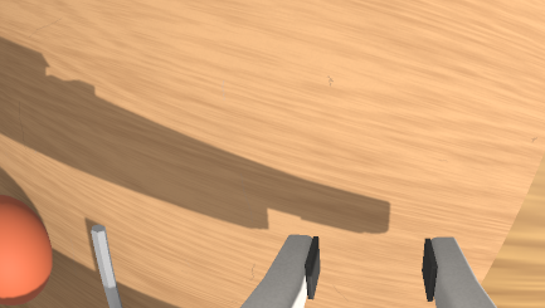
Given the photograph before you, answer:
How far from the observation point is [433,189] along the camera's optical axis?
0.11 meters

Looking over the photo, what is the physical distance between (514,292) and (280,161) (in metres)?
0.11

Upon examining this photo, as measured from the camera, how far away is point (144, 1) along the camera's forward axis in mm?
116

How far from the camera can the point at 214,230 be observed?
0.14m

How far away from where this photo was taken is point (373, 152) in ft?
0.37

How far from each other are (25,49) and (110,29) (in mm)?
59

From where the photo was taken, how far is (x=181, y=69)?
0.12 meters

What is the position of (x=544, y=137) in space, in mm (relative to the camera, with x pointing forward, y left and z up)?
(95, -91, 3)

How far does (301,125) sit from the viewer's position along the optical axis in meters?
0.12

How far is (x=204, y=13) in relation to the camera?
0.11 metres

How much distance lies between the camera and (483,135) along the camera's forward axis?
0.10m

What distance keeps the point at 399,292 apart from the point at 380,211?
3.9 cm

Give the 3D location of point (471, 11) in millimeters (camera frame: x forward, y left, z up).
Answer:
(89, -59, 43)
